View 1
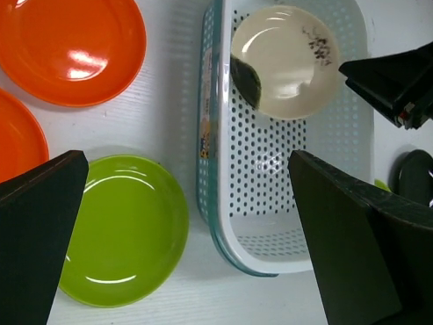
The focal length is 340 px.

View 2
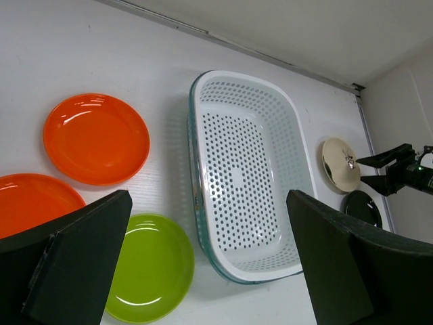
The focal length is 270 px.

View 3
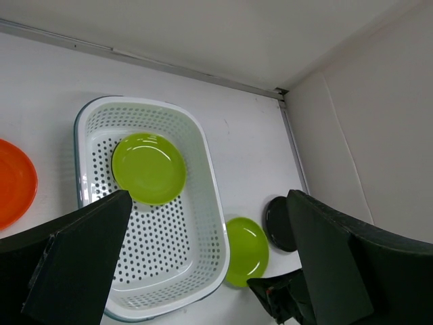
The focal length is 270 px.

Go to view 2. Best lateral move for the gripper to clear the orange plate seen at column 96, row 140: right.
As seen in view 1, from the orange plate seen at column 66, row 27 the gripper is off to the right.
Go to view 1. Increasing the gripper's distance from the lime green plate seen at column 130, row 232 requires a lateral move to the right.
